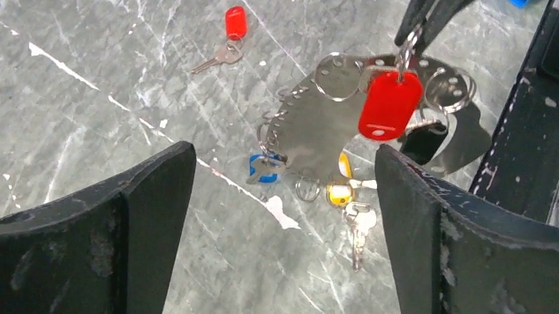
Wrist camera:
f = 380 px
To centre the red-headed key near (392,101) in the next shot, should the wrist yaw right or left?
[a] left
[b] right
[b]
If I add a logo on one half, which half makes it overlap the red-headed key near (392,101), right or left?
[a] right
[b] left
[a]
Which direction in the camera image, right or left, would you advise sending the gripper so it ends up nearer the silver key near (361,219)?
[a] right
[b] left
[a]
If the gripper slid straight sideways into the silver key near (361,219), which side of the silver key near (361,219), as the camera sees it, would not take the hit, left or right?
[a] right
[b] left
[a]
